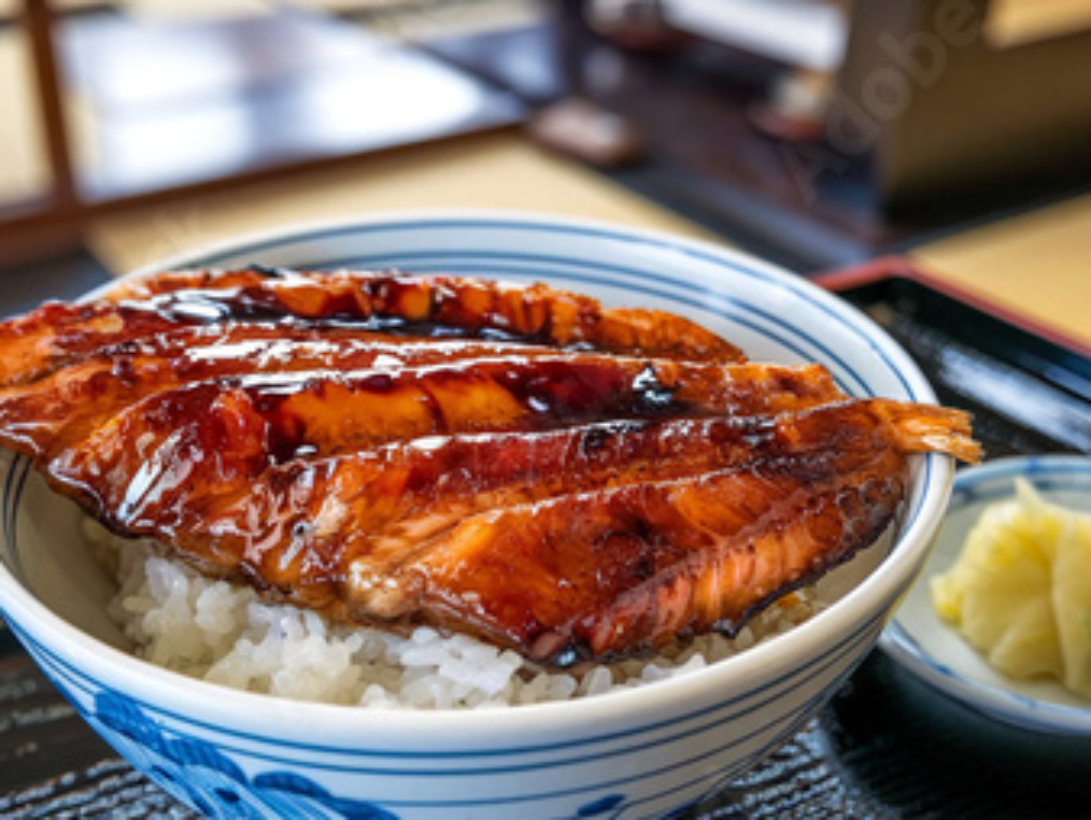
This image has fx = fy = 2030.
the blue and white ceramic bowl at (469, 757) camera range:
28 centimeters
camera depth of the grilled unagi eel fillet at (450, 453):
33 centimeters
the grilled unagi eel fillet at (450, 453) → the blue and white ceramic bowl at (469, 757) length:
6 centimeters
